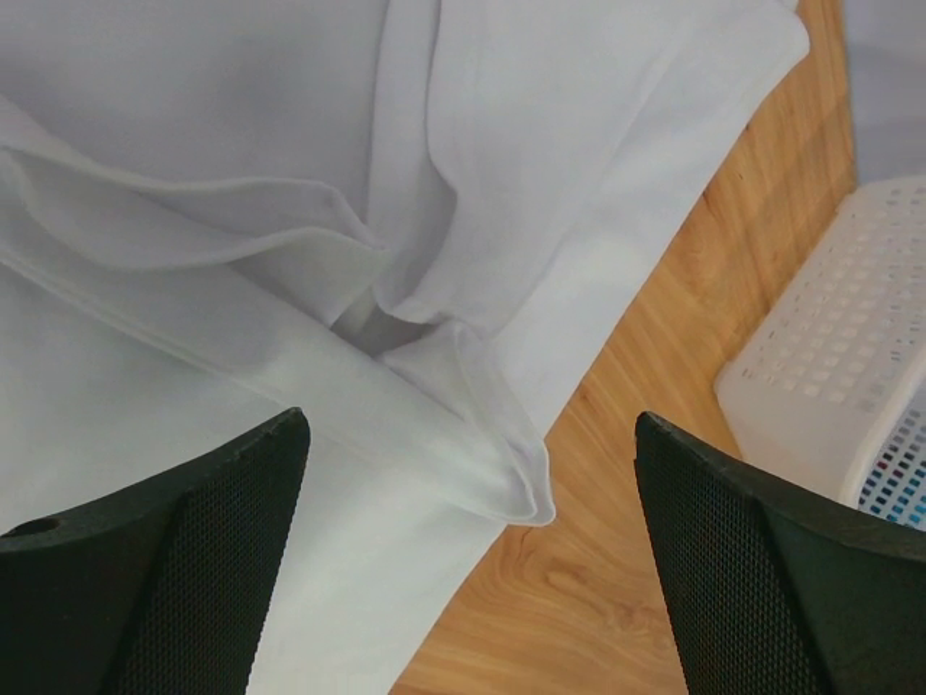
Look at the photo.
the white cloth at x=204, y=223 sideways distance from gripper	2.9 inches left
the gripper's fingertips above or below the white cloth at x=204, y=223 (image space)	below
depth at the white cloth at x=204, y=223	6.1 inches
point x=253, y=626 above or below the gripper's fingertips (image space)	below
